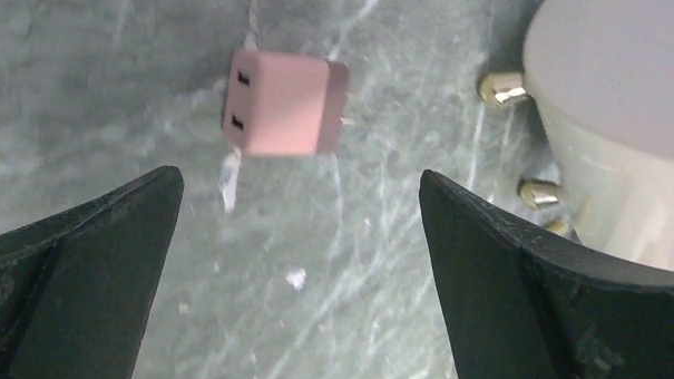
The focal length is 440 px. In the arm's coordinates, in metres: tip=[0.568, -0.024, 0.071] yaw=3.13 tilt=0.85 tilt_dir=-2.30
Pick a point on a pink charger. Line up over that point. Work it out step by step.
Pink charger: pixel (286, 98)
Spot straight below the gripper: (271, 156)
Gap right in the image ≈ 0.007 m
Gap up in the image ≈ 0.023 m
Image right, in the arm's axes = (cos(yaw), sin(yaw)) = (cos(3.13), sin(3.13)) = (-1.000, 0.012)
Image up, in the arm's axes = (-sin(yaw), cos(yaw)) = (-0.012, -1.000)
Move = gap right × image right + gap up × image up = 0.007 × (-1.000, 0.012) + 0.023 × (-0.012, -1.000) = (-0.007, -0.023) m
New position = tip + move = (0.568, -0.024) + (-0.007, -0.023) = (0.561, -0.047) m
Length of the move = √((-0.007)² + (-0.023)²) = 0.024 m
Lined up already (within 0.02 m)? 0.024 ≥ 0.02, so no
